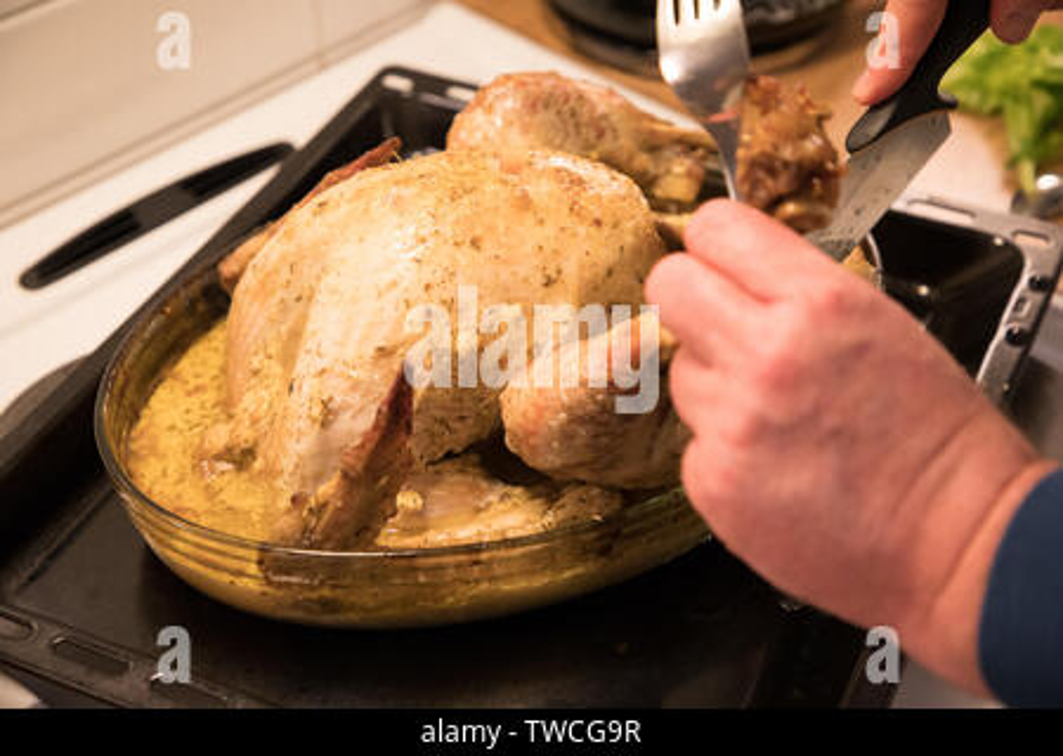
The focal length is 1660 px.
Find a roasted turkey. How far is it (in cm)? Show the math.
Location: (412, 277)
Endpoints: (209, 466), (695, 131)
Span in the image = sqrt((695 - 209)^2 + (466 - 131)^2) = 590 px
Actual span: about 30.7 cm
Distance = focal length * actual span / span in the image = 1660 * 30.7 / 590 = 86.4 cm
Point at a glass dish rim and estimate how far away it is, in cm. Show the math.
Location: (315, 554)
Endpoints: (93, 426), (688, 502)
Span in the image = sqrt((688 - 93)^2 + (502 - 426)^2) = 600 px
Actual span: about 30.3 cm
Distance = focal length * actual span / span in the image = 1660 * 30.3 / 600 = 83.8 cm
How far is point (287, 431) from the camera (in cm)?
85.1
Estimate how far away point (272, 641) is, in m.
0.866
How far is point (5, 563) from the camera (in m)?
0.912
